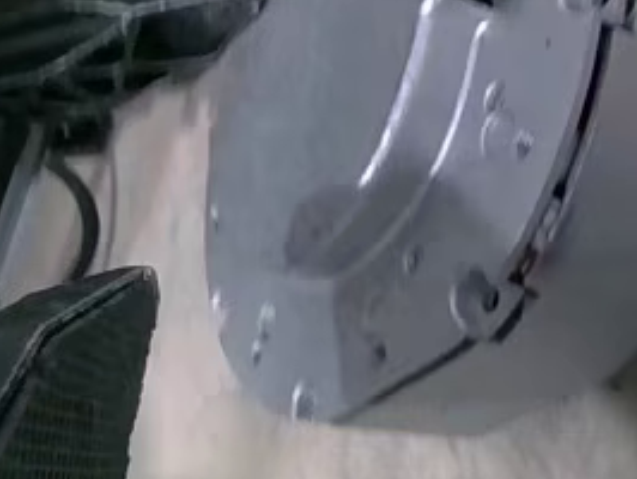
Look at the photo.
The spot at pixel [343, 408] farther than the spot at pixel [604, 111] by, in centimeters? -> approximately 2.2 centimeters
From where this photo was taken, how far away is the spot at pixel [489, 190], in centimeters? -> approximately 9.7 centimeters
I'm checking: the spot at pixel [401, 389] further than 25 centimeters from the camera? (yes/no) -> no
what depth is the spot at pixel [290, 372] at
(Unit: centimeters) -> approximately 12.3 centimeters
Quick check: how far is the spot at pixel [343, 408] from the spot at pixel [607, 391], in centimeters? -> approximately 3.8 centimeters
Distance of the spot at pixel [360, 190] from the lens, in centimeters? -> approximately 11.3 centimeters
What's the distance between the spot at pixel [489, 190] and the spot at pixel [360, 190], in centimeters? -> approximately 2.0 centimeters
